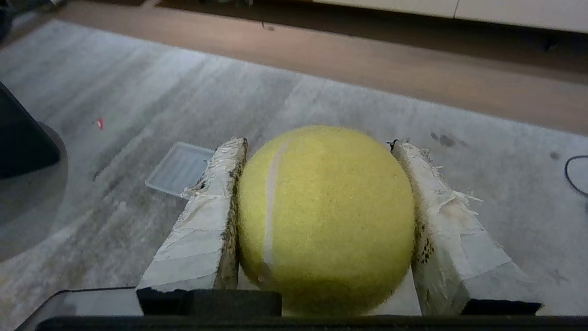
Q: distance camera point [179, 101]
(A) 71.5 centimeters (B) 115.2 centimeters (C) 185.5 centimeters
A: (B) 115.2 centimeters
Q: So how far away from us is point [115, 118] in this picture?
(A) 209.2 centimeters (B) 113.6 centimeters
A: (B) 113.6 centimeters
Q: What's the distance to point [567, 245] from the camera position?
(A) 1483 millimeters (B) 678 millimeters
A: (B) 678 millimeters
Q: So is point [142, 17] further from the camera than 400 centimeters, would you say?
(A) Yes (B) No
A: (B) No
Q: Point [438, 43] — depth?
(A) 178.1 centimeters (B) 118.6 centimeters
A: (B) 118.6 centimeters
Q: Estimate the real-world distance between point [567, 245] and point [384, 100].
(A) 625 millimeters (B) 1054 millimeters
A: (A) 625 millimeters
